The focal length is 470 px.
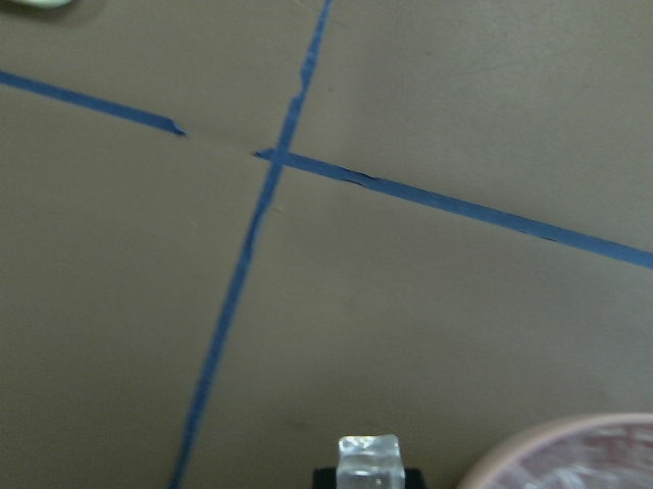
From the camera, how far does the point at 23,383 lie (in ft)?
1.125

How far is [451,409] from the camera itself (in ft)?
0.991

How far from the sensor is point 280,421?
316 millimetres

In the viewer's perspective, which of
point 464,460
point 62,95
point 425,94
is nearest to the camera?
point 464,460

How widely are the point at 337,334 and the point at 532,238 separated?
0.472ft

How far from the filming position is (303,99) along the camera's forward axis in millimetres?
344

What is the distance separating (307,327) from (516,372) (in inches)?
5.43

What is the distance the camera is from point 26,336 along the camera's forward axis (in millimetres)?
347

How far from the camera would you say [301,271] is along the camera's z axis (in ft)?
1.075

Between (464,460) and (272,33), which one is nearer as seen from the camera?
(464,460)

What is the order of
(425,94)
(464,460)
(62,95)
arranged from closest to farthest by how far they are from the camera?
1. (464,460)
2. (425,94)
3. (62,95)

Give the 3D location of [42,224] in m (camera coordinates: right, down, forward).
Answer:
(-0.217, -0.014, 0.358)

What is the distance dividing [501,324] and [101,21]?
1.240 ft

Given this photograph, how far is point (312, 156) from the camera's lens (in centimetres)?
33.7

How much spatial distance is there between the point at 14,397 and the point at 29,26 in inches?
11.52

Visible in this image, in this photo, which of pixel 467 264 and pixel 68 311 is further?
pixel 68 311

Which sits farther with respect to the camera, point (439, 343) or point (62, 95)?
point (62, 95)

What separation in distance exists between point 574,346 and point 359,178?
177 mm

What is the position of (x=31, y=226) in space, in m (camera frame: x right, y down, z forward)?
(-0.226, -0.012, 0.359)

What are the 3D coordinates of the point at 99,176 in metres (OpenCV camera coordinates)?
(-0.173, -0.050, 0.357)

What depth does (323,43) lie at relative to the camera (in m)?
0.348

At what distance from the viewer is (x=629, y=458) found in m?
0.244

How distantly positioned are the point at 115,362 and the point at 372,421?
0.185 meters
